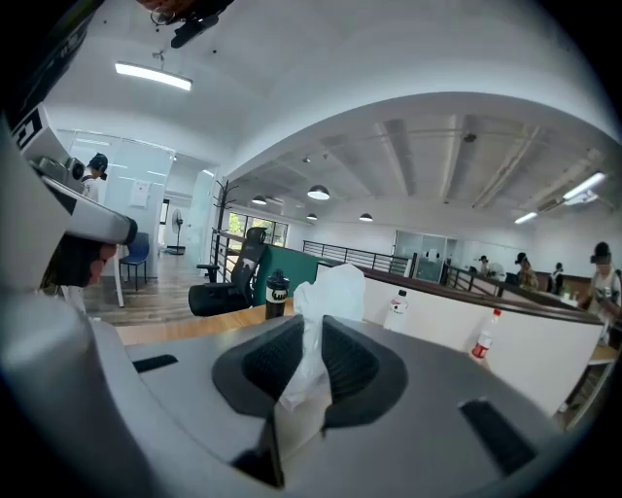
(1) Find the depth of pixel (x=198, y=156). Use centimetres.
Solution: 220 centimeters.
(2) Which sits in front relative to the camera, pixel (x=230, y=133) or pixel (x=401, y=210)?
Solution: Pixel (x=230, y=133).
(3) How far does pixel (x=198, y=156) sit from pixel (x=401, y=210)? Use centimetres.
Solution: 656 centimeters.
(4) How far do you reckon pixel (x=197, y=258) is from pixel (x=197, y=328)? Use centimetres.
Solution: 309 centimeters.
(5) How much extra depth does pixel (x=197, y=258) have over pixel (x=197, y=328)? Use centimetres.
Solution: 229 centimeters.
